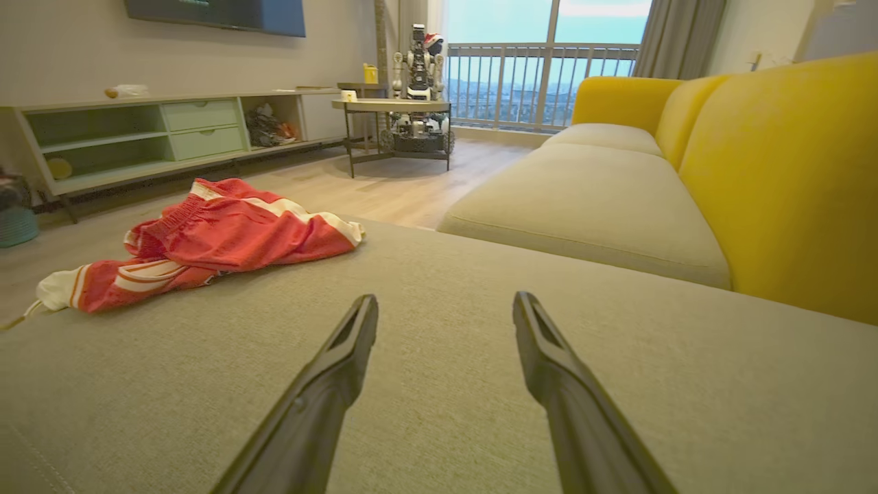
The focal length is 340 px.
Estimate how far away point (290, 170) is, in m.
2.460
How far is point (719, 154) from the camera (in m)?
0.875
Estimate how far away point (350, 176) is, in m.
2.328
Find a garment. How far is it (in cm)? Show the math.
Location: (220, 237)
Opposite edges: (178, 203), (197, 287)
Apparent span = √((197 − 178)² + (287 − 203)²) = 86 px
Physical span ≈ 10.1 cm
Distance = focal length × physical span ÷ apparent span = 340 × 10.1 ÷ 86 = 39.9 cm
